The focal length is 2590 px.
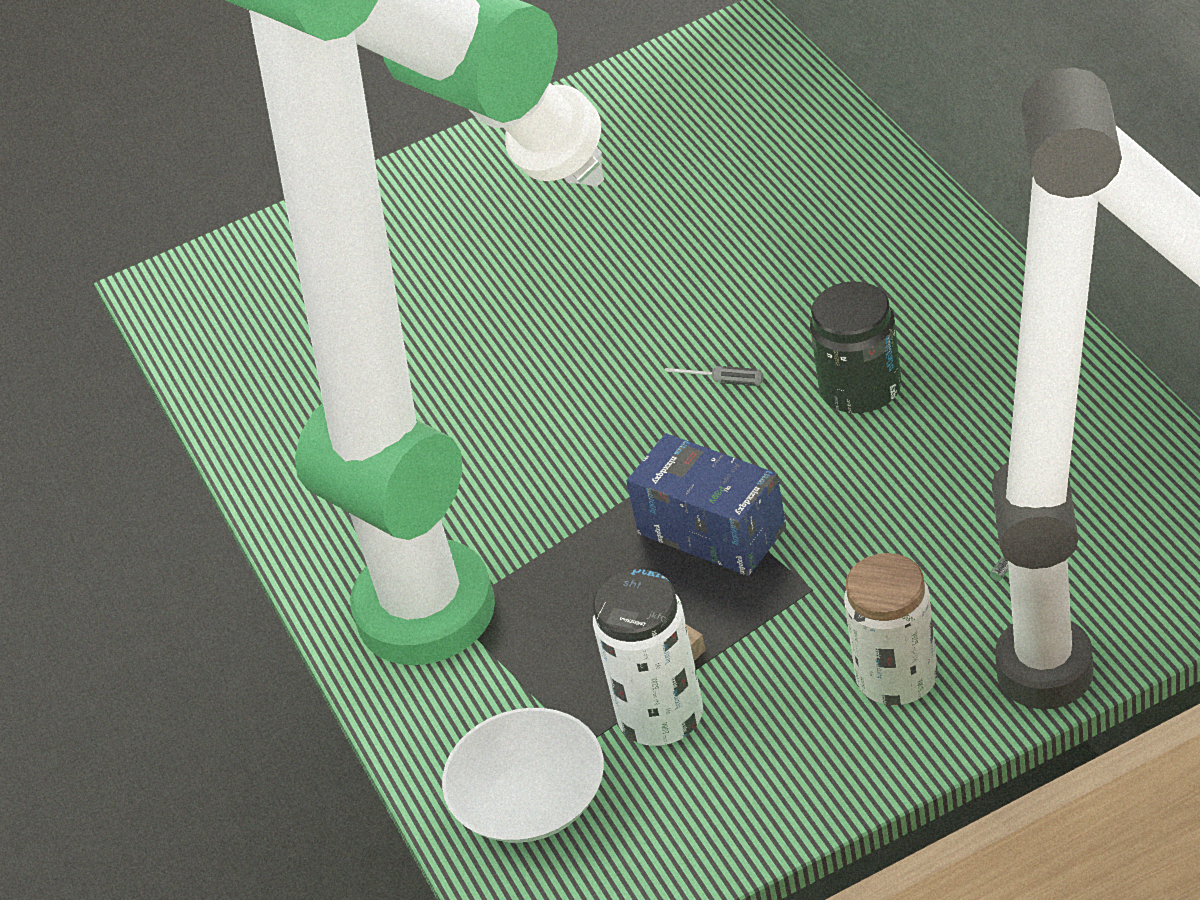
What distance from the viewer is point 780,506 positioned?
2297 millimetres

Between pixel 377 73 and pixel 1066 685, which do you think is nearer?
pixel 1066 685

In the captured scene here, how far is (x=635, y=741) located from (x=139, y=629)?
1.330 meters

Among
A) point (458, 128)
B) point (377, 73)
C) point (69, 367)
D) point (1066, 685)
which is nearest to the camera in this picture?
point (1066, 685)

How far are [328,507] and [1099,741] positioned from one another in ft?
3.287

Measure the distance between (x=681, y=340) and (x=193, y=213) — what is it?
5.251ft

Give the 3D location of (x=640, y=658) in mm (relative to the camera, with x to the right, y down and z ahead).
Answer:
(33, 168, 2085)

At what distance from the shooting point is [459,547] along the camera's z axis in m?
2.322

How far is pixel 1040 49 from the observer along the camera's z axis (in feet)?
7.574

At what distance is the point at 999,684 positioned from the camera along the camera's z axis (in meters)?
2.155

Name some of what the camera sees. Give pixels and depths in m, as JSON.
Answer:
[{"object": "box", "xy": [707, 503], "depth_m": 2.259}]

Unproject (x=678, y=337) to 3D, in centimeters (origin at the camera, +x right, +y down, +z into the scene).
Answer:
(7.6, -10.9, 252.2)

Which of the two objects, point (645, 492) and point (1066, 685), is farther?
point (645, 492)

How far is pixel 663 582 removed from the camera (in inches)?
82.56

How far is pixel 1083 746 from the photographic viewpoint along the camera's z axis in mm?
2974

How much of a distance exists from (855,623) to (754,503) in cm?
19.1

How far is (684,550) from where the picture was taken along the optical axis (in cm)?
231.9

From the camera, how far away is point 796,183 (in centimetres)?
265.5
